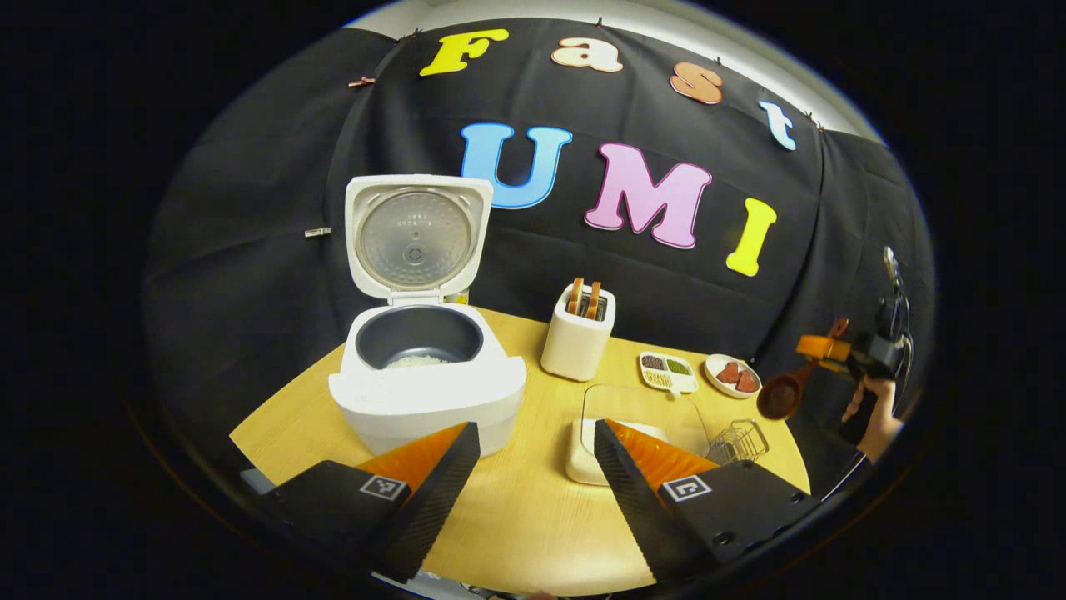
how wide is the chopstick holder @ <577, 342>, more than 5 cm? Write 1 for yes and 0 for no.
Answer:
1
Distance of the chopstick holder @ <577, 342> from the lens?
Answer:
~50.1 cm
